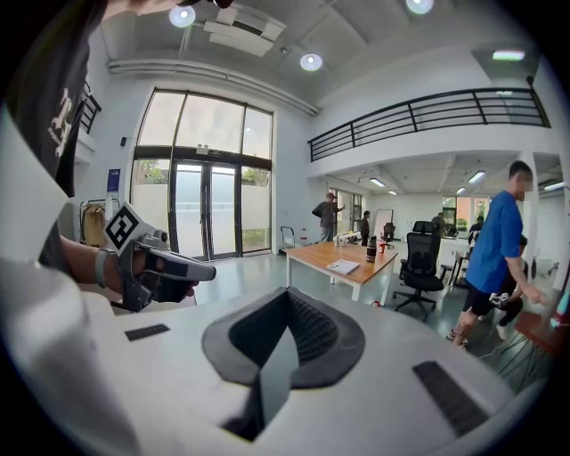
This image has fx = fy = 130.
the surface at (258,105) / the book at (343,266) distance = 4.77 metres
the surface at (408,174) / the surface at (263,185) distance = 4.70 metres
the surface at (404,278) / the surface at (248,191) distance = 3.75 metres
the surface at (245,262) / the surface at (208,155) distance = 2.79 metres
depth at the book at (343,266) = 1.05 metres
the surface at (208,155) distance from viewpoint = 2.79 metres
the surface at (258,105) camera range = 3.32 metres
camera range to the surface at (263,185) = 3.79 metres
